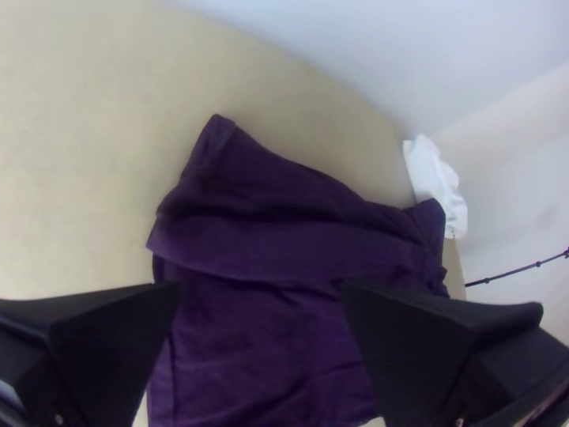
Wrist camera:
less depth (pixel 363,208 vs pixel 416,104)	pixel 363,208
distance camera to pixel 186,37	10.7 inches
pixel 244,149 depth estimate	9.4 inches
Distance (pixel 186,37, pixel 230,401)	15.1 inches
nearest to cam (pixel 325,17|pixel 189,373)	pixel 189,373
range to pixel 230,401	6.4 inches
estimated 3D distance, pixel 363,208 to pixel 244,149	7.2 inches
